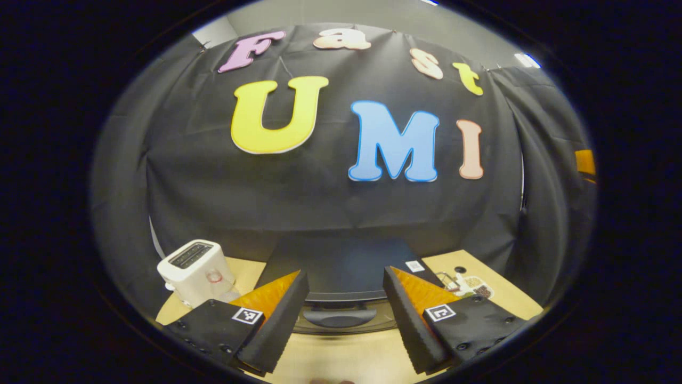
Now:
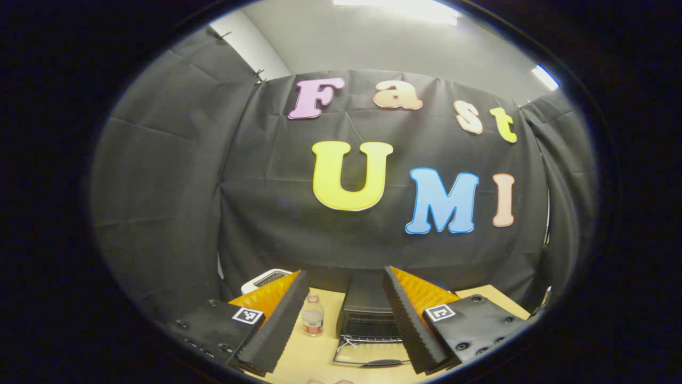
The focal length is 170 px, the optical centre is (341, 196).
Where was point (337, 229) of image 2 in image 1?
[260, 181]
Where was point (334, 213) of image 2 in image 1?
[259, 161]
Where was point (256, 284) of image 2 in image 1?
[171, 261]
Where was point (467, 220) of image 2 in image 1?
[428, 165]
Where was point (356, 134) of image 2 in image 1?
[287, 72]
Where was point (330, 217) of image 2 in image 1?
[250, 167]
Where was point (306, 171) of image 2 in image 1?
[226, 117]
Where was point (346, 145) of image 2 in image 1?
[273, 83]
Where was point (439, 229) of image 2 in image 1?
[393, 175]
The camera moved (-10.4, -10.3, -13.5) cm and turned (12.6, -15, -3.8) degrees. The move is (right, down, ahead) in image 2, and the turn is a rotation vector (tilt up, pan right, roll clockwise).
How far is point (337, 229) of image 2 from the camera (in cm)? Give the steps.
In image 1: (260, 181)
Lens distortion: too large to triangulate
Depth: about 68.8 cm
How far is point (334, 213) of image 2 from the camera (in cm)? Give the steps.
In image 1: (259, 161)
Lens distortion: too large to triangulate
Depth: about 69.0 cm
